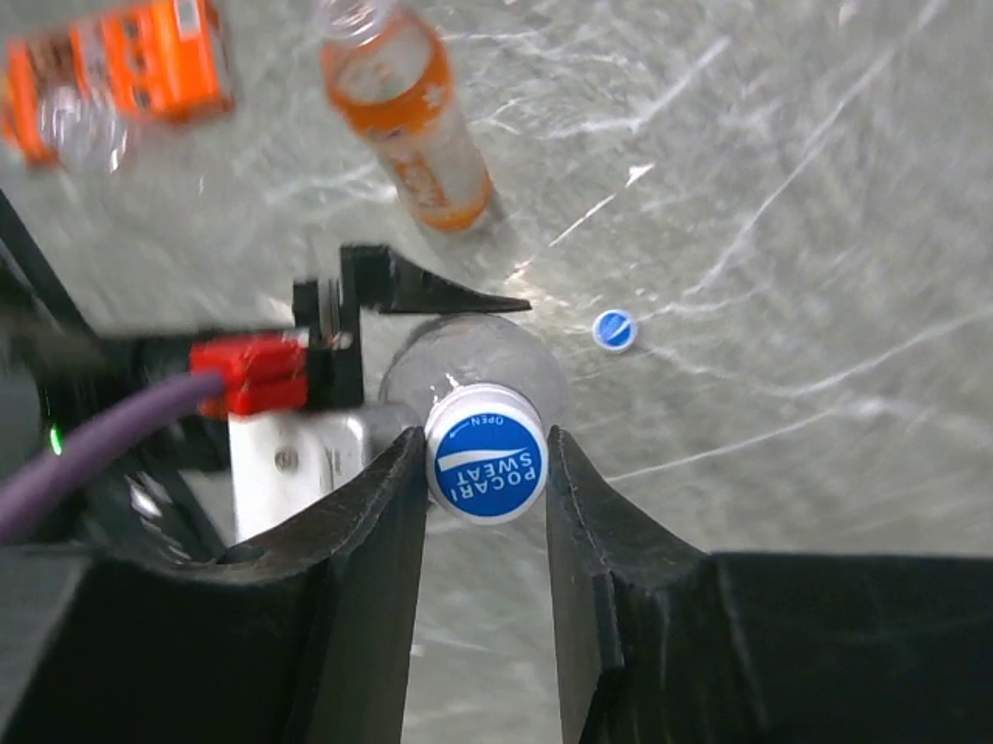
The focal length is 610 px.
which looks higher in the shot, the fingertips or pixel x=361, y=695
In the shot, the fingertips appear higher than pixel x=361, y=695.

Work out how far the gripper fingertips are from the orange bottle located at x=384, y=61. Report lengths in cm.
21 cm away.

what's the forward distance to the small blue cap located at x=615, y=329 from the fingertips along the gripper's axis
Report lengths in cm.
The small blue cap located at x=615, y=329: 22 cm.

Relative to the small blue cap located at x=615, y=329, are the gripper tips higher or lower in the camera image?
In the camera image, the gripper tips appear lower than the small blue cap located at x=615, y=329.

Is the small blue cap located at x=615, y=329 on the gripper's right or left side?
Right!

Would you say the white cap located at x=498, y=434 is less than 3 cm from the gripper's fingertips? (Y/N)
Y

